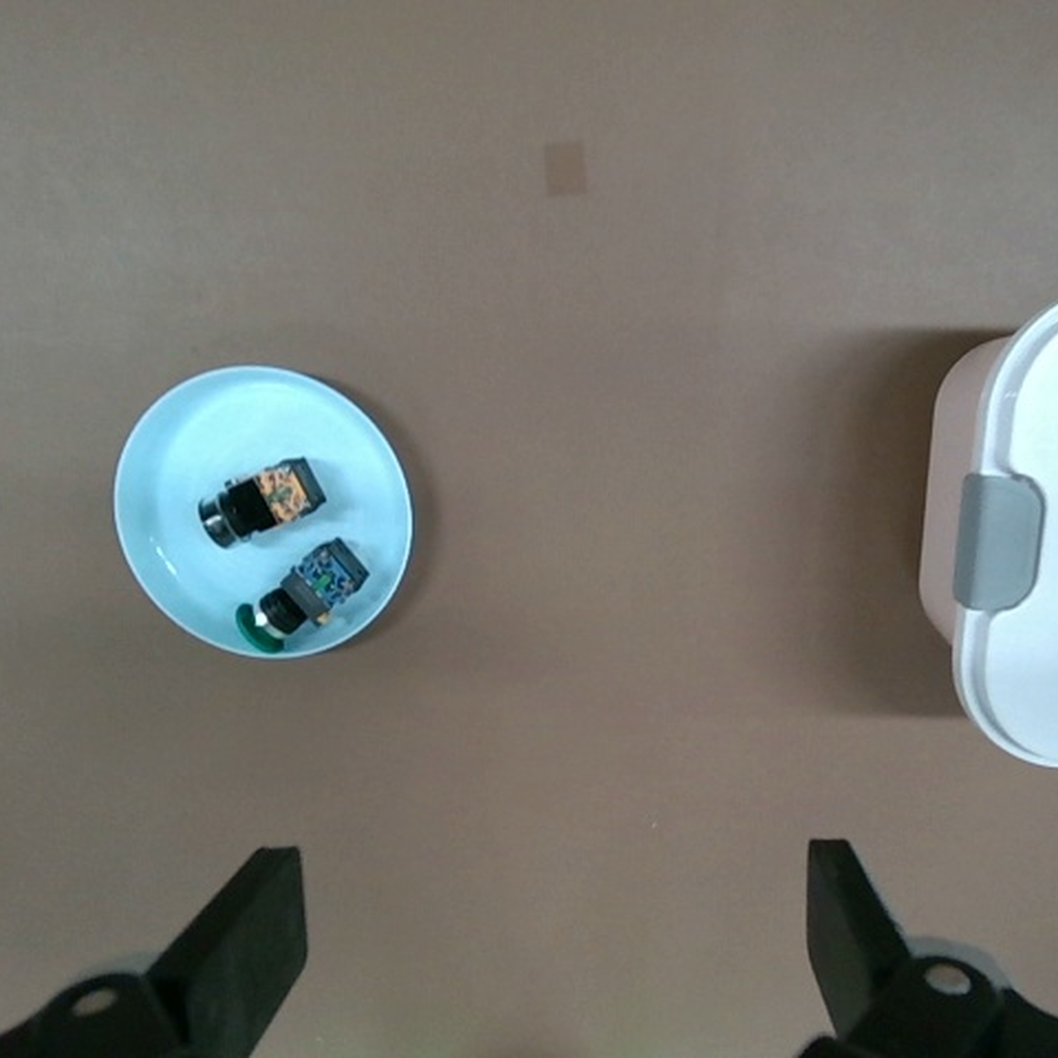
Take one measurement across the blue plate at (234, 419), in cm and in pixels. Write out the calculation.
Physical size ≈ 18.4 cm
Edges: (115, 511), (411, 511)
Apparent size = 411 − 115 = 296 px
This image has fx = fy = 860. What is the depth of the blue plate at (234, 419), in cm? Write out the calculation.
Depth = focal length × physical size ÷ apparent size = 860 × 18.4 ÷ 296 = 53.5 cm
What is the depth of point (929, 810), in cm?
59.3
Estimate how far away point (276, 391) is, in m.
0.526
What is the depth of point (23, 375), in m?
0.529
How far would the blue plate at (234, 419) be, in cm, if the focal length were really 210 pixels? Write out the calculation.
Depth = focal length × physical size ÷ apparent size = 210 × 18.4 ÷ 296 = 13.1 cm
